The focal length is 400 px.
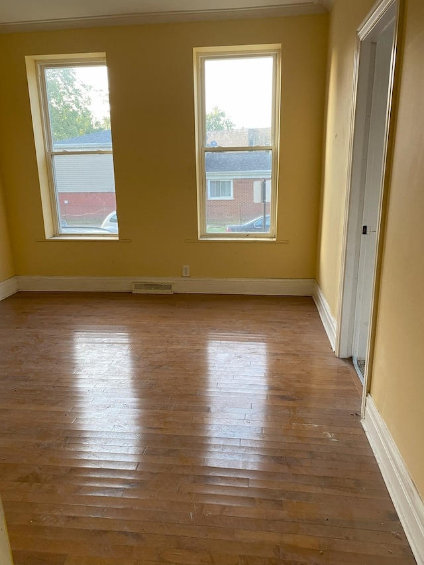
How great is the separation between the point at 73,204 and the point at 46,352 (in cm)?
211

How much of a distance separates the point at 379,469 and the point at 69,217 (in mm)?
4091

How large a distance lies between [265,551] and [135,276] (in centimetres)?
349

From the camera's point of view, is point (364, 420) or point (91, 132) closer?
point (364, 420)

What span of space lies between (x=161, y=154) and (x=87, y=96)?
1.04 m

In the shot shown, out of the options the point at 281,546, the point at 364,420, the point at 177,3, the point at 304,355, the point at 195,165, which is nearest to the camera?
the point at 281,546

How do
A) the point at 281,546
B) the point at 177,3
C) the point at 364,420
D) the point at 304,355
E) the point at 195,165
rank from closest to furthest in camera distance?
the point at 281,546 < the point at 364,420 < the point at 304,355 < the point at 177,3 < the point at 195,165

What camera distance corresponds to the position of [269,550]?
146cm

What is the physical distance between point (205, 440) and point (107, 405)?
68cm

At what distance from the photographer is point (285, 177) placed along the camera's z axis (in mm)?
4117

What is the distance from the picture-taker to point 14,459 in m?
1.96

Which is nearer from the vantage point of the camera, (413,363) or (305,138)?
(413,363)

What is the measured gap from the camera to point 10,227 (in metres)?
4.61

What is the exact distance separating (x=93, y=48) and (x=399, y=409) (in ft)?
13.9

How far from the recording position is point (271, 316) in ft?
12.5

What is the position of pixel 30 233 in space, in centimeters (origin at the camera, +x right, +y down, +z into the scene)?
(-210, -57, 459)

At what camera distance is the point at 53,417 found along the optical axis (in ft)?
7.52

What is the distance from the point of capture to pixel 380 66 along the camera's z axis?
2.41 m

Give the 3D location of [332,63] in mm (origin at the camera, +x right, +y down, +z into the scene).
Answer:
(1056, -1926, 3479)

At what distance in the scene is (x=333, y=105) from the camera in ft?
11.1

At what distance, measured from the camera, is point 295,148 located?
403cm

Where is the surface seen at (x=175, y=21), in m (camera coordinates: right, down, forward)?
(-0.36, -2.54, 3.86)

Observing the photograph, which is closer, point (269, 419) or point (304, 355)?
point (269, 419)
